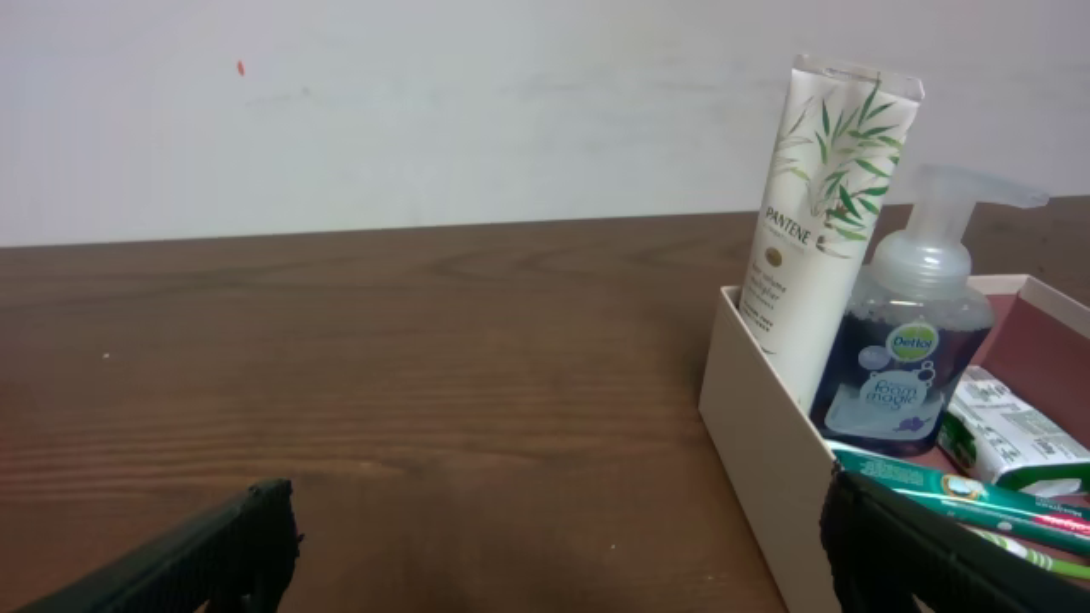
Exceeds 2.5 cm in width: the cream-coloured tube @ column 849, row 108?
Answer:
Yep.
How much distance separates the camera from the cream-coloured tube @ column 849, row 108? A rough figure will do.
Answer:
22 cm.
